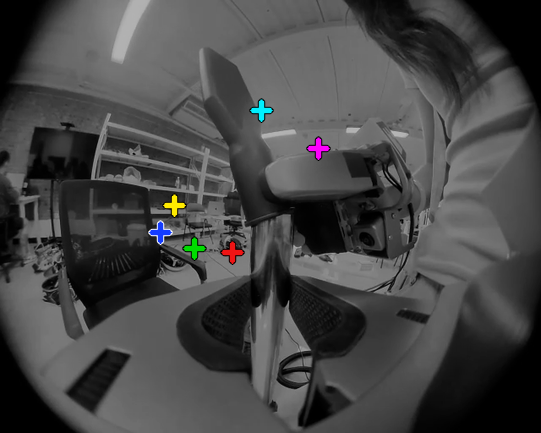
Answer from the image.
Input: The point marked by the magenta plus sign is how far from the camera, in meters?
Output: 3.8 m
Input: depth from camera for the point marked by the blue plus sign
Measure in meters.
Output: 2.0 m
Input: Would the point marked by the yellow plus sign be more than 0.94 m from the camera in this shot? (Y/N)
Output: Y
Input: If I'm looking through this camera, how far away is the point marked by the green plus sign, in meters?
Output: 2.2 m
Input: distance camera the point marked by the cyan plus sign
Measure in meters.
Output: 2.4 m
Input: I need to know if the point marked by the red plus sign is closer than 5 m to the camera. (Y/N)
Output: Y
